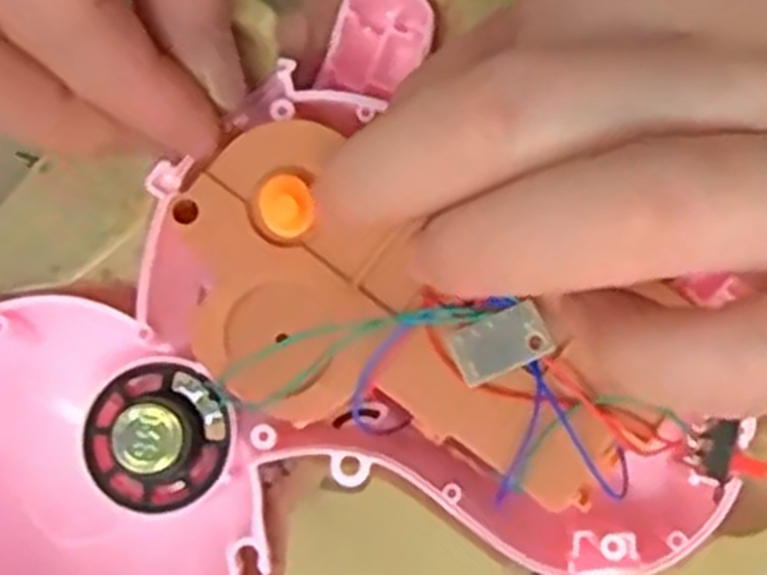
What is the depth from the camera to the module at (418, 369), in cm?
17.3
